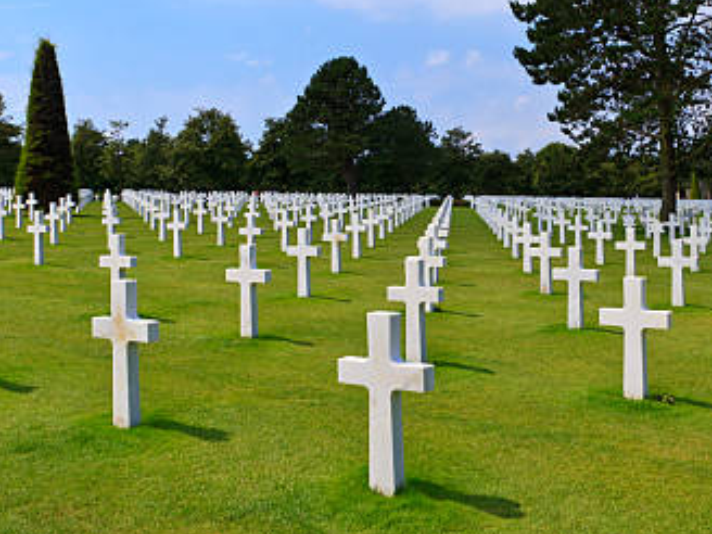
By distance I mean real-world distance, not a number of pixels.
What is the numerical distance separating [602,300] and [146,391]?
7.60 meters

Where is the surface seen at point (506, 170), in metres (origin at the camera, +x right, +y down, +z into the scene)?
(12.94, -8.28, 72.79)

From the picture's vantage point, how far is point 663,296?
12716 mm

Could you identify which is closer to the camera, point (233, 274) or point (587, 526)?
point (587, 526)

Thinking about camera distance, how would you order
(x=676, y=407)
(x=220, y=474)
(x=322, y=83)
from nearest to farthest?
1. (x=220, y=474)
2. (x=676, y=407)
3. (x=322, y=83)

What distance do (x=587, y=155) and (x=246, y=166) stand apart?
4583 centimetres

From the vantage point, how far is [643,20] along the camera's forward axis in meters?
27.3

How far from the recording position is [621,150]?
29.8m

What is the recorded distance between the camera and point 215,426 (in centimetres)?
565

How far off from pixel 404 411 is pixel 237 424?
1105mm

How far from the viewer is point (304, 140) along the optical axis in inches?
2646

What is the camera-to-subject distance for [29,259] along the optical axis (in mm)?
17241

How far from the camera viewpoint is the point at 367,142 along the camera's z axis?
66.5 metres

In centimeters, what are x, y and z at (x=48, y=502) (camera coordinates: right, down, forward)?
(-149, 114, 443)

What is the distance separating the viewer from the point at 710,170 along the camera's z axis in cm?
3073

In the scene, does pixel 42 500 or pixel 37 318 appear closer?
pixel 42 500

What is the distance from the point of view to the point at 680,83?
93.9 feet

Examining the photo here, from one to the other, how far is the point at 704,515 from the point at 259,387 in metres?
3.56

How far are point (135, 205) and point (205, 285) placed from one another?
28.8 meters

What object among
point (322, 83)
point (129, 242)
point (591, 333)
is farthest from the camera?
point (322, 83)

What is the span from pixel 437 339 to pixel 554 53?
914 inches

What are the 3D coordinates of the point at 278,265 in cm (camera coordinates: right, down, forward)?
(-145, -4, 1663)
